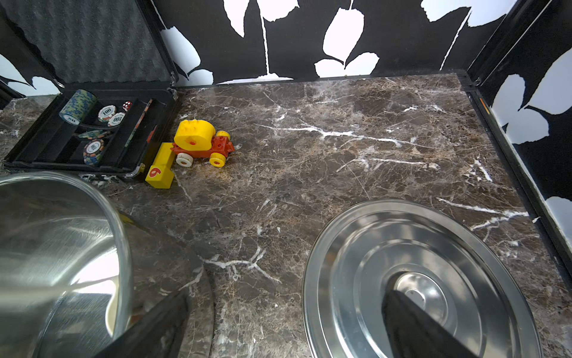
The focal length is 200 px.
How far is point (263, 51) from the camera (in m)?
0.447
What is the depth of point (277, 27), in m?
0.406
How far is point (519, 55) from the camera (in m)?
0.380
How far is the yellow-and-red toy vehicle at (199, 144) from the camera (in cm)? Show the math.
Real size ≈ 15.0 cm
Edges: (152, 163), (228, 133)
Size in the image = √((228 − 152)² + (163 − 133)²) = 82 px
Depth = focal length × real size / size in the image = 200 × 15.0 / 82 = 36.6 cm
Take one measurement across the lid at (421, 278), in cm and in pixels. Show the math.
Real size ≈ 26.3 cm
Edges: (304, 279), (512, 278)
Size in the image = √((512 − 304)² + (279 − 278)²) = 208 px
